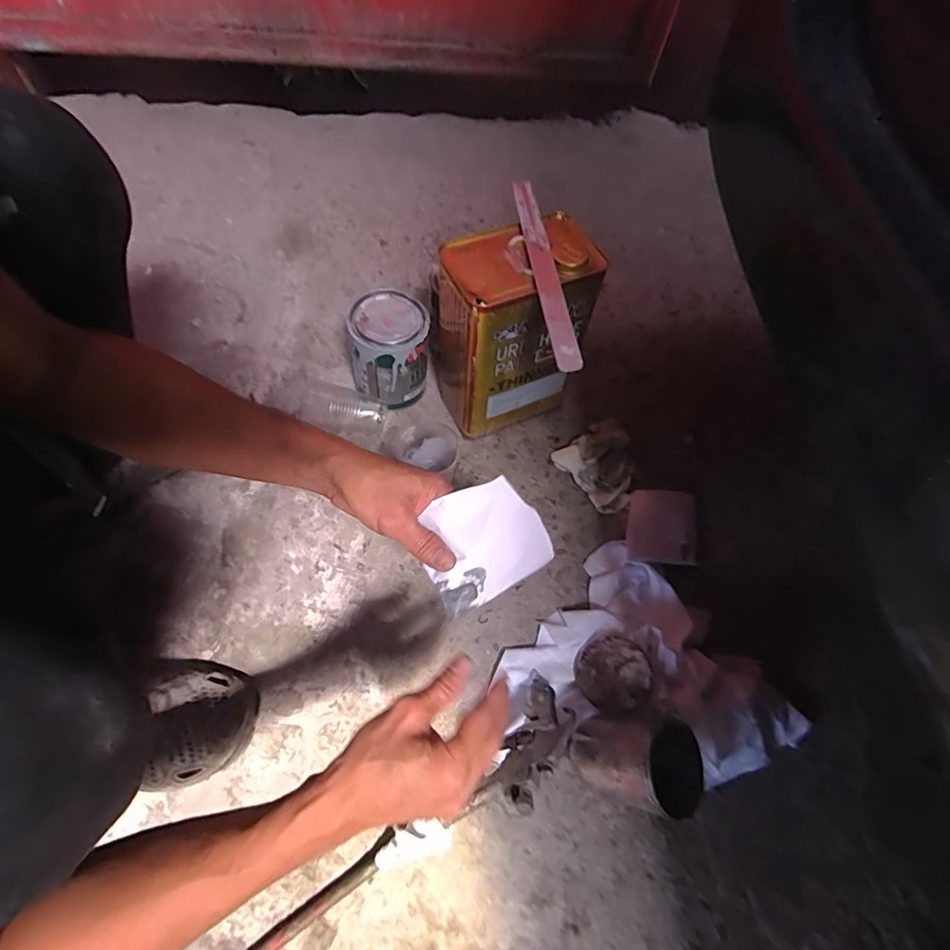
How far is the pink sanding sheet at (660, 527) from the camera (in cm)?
65.6
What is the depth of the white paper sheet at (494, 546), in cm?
39.8
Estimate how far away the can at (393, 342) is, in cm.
69.8
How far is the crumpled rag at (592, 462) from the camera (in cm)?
69.1
